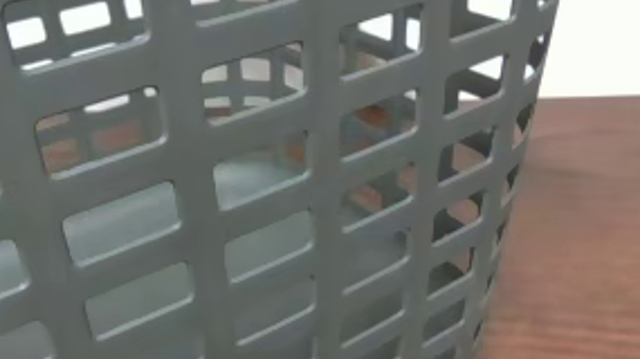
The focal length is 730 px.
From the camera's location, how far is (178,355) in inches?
7.32

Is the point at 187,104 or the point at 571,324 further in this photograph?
the point at 571,324

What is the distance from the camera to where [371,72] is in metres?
0.177

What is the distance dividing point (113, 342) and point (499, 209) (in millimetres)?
137

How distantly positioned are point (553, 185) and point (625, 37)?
0.171 metres

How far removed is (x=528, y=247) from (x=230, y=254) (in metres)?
0.268

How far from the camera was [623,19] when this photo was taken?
1.878 ft

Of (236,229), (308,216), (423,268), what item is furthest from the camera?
(423,268)

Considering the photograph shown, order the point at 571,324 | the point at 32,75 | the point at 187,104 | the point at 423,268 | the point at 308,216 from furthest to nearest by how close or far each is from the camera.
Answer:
1. the point at 571,324
2. the point at 423,268
3. the point at 308,216
4. the point at 187,104
5. the point at 32,75

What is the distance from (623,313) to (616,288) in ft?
0.068

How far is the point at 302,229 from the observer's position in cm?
20.0

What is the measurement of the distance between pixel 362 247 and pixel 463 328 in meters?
0.080

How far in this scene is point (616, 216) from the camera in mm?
443

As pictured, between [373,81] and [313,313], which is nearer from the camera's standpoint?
[373,81]

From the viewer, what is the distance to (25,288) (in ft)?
0.473

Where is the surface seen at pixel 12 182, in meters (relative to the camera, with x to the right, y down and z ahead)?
(-0.057, 0.001, 0.132)

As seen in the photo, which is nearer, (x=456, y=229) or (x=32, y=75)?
(x=32, y=75)

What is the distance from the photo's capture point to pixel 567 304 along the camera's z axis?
0.376 meters

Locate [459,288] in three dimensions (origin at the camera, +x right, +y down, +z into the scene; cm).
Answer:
(4.6, 3.7, 24.8)

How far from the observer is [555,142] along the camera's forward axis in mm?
534

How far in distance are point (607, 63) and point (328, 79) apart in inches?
18.91

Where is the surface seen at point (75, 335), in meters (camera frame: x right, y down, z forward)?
(-0.054, 0.035, 0.156)

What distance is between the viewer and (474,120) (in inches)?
8.39
